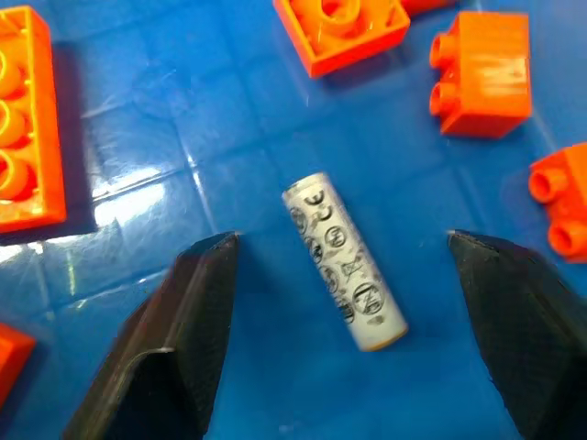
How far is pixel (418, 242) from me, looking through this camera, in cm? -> 10.8 cm
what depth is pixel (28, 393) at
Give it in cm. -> 9.8 cm
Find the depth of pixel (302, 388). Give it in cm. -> 9.9 cm
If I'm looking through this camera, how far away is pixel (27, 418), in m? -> 0.097 m
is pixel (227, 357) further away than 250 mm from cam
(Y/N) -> N
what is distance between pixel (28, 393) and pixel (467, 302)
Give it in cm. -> 11.9 cm
